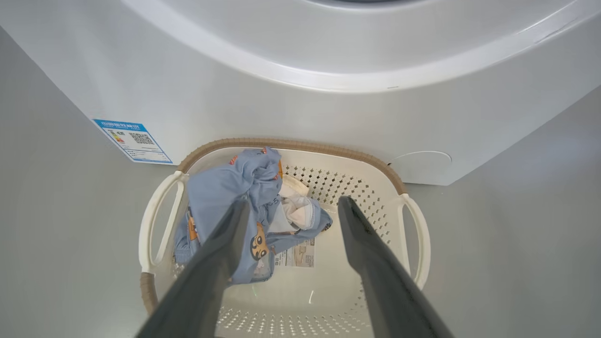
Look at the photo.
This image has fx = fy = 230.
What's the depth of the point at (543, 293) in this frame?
15.2 inches.

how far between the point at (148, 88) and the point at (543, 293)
27.1 inches.

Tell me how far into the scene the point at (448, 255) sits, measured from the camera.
15.9 inches.

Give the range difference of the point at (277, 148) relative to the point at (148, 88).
3.0 inches.

